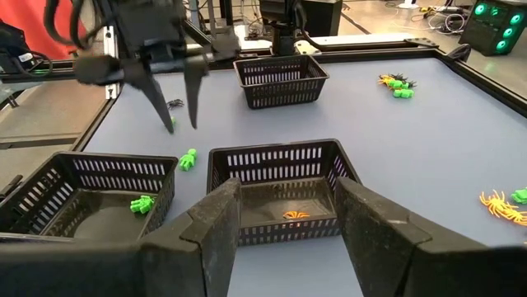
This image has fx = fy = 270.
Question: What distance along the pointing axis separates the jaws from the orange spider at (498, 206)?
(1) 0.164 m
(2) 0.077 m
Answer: 1

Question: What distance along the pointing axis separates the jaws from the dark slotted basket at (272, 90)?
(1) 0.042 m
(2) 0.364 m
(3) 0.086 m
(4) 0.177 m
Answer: 2

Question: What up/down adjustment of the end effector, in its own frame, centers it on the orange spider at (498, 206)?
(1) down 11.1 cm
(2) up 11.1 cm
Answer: 1

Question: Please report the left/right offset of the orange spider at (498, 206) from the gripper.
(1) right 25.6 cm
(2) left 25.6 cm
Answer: 1

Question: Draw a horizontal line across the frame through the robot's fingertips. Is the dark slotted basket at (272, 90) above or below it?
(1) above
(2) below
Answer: 1

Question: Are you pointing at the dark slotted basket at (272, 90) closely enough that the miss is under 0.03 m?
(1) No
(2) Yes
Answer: 2

